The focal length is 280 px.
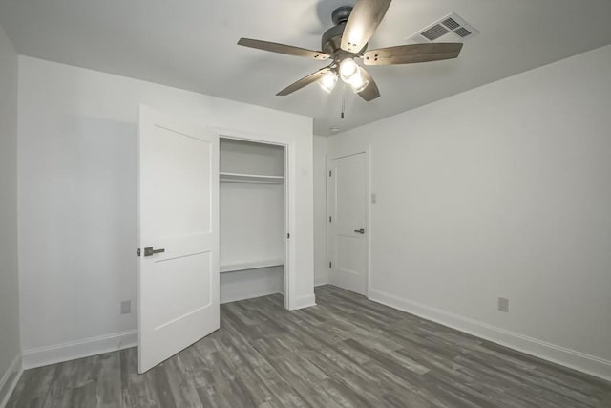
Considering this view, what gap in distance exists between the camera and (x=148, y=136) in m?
2.26

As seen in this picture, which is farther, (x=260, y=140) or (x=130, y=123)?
(x=260, y=140)

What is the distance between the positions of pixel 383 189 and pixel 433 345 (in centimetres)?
195

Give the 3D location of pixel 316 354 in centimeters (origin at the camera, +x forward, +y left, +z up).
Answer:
(246, -10, -134)

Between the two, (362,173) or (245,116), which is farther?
(362,173)

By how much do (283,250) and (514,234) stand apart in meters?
2.86

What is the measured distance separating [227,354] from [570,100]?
3612 millimetres

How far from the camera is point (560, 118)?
2324 mm

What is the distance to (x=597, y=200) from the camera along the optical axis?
2.15 m

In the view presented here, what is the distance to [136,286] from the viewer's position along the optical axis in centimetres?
265

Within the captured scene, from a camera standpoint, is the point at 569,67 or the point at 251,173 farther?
the point at 251,173

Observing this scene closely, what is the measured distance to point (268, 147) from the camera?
416 centimetres

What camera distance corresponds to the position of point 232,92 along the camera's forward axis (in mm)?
2959

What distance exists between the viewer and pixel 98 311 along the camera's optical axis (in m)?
2.50

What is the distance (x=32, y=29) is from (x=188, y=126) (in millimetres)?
1153

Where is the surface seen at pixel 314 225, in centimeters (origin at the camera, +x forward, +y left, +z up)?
(466, -15, -35)

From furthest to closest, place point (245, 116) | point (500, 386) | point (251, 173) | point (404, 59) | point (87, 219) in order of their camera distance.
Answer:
point (251, 173) → point (245, 116) → point (87, 219) → point (500, 386) → point (404, 59)

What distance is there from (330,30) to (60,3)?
5.36 ft

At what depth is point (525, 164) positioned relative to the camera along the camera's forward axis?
2.51 m

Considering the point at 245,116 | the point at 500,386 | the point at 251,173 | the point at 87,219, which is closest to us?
the point at 500,386

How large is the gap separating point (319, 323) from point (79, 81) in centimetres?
331

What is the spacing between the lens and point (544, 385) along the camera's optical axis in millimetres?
2027

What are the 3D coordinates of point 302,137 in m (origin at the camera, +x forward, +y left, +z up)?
(3.72, 0.04, 0.89)
